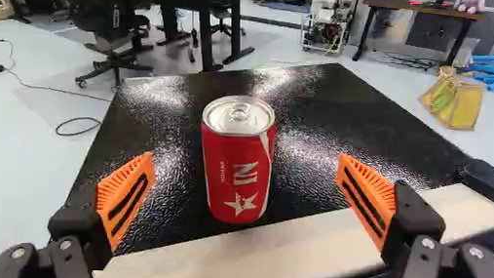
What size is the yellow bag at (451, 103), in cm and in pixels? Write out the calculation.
True span: about 33.5 cm
Edges: (440, 123), (465, 81)
Span in pixels = sqrt((465 - 440)^2 + (123 - 81)^2) = 49 px
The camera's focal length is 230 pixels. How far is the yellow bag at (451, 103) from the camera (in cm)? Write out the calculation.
Depth = focal length * true span / span in pixels = 230 * 33.5 / 49 = 157.2 cm
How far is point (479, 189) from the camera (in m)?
0.241
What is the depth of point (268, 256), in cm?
18.8
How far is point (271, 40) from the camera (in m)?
3.246
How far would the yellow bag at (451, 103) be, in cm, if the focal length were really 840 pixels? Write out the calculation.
Depth = focal length * true span / span in pixels = 840 * 33.5 / 49 = 574.3 cm
